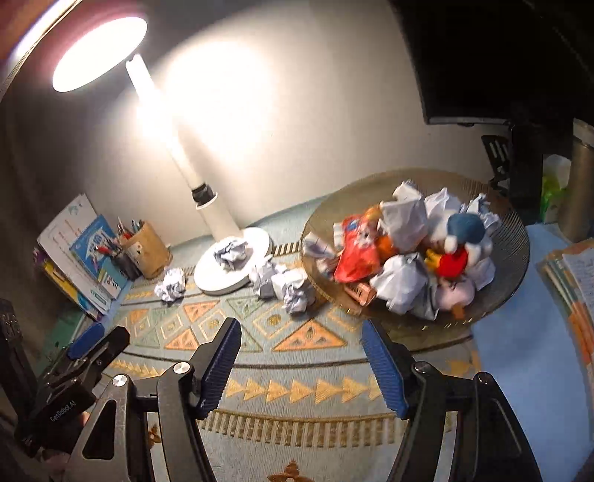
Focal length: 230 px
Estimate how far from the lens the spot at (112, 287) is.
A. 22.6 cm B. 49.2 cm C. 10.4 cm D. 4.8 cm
B
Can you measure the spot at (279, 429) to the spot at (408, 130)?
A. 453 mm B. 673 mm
A
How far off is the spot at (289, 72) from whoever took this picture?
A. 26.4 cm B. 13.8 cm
A
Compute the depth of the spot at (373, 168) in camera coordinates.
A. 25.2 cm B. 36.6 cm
B
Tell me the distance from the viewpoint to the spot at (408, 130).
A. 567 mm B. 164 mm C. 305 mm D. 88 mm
C
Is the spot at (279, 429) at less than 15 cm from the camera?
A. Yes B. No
B
